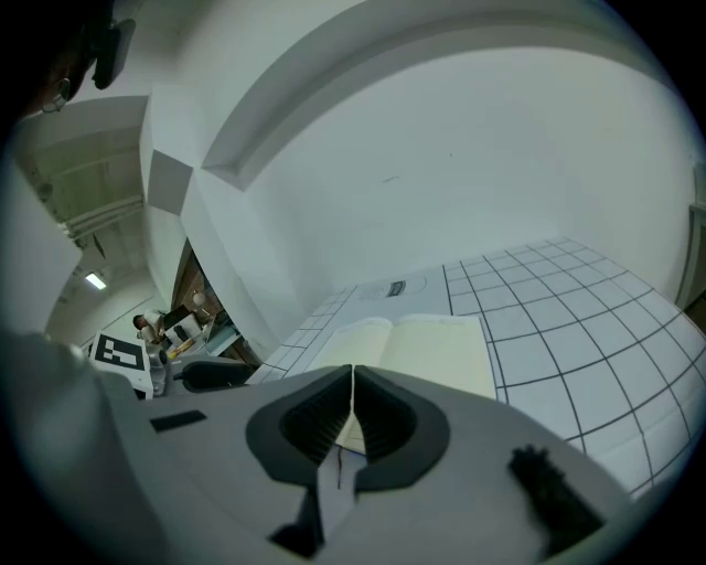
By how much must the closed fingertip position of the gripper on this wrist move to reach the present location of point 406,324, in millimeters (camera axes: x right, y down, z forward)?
(101, 26, 184)

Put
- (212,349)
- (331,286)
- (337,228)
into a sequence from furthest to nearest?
1. (212,349)
2. (331,286)
3. (337,228)

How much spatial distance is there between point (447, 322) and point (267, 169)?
0.749m

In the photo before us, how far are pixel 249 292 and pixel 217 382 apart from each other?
47.0 centimetres

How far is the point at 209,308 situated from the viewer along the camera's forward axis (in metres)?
1.410

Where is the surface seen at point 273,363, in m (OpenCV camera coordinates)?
(-0.195, 0.197, 0.353)

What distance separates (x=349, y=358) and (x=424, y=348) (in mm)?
132

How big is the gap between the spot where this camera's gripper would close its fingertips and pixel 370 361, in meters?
0.168

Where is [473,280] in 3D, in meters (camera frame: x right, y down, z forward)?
(0.268, -0.002, 0.328)

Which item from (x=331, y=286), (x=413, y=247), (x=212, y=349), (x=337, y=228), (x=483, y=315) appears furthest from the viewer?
(x=212, y=349)

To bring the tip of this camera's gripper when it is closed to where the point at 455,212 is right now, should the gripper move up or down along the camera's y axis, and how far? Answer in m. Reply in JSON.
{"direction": "up", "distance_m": 0.241}

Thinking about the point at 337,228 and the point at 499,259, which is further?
the point at 337,228

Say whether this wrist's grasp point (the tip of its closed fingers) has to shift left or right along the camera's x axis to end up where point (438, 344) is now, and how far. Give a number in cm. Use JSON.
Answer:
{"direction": "right", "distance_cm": 12.9}

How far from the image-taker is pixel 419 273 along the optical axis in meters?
0.486

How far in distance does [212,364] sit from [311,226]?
506 mm

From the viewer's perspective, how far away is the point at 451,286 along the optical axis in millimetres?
349

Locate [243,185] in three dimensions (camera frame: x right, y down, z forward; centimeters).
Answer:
(-49.2, -42.4, 59.7)

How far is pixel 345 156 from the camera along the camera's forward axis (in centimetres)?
42.3

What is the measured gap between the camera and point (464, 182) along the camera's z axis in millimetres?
348

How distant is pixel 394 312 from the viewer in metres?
0.357

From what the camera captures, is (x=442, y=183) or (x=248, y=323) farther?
(x=248, y=323)

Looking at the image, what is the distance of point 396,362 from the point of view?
0.224 meters

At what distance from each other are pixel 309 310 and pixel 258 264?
31.7 cm

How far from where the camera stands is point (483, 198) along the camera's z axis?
13.60 inches

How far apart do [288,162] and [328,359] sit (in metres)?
0.621

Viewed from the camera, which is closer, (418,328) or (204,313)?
(418,328)

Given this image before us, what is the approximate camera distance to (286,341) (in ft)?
1.415
